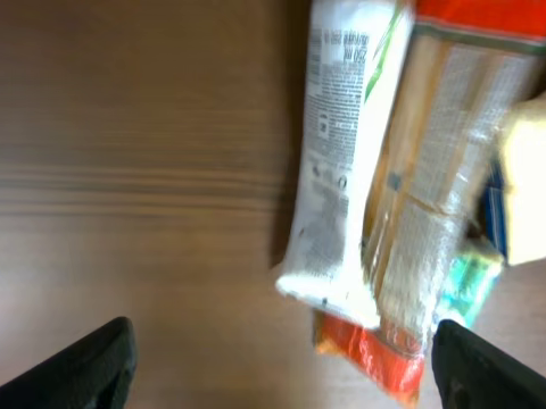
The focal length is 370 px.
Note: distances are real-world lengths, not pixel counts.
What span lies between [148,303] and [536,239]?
0.29 m

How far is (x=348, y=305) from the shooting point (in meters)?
0.24

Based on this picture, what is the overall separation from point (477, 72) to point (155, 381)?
34.4cm

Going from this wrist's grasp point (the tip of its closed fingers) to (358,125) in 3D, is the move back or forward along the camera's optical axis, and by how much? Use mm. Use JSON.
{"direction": "forward", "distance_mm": 92}

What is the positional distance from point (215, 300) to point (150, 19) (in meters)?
0.20

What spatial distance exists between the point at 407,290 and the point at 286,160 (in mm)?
113

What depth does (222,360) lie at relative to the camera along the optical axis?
1.072 feet

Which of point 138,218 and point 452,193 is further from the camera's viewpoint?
point 138,218

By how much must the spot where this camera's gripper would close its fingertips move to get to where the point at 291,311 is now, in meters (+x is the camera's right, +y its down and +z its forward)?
(0.013, 0.055, 0.211)

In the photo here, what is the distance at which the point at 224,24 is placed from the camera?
21.6 cm

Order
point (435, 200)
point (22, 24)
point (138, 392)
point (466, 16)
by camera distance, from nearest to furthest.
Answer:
point (466, 16)
point (435, 200)
point (22, 24)
point (138, 392)

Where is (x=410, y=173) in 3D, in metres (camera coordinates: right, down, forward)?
(0.076, -0.017, 0.202)

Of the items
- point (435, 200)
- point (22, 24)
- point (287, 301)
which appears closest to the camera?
point (435, 200)

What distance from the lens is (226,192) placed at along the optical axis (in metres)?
0.26

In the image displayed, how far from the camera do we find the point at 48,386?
63mm

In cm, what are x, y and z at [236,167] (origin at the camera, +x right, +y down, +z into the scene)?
(-2.5, -2.5, 25.4)

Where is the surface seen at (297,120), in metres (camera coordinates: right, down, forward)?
(0.016, -0.054, 0.240)

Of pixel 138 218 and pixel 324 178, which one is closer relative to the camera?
pixel 324 178

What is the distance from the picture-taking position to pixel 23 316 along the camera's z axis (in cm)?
30.1

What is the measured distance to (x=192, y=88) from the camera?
23.1 cm

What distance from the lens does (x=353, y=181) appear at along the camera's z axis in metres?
0.20

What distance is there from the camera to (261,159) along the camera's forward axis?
0.25 metres

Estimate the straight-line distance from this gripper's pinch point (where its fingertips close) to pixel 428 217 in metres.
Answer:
0.14

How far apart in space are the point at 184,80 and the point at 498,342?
0.34 m

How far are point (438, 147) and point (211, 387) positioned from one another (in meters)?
0.29

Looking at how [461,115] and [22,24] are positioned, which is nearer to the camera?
[461,115]

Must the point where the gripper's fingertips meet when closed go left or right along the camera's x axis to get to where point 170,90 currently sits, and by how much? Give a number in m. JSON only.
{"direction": "left", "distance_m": 0.066}
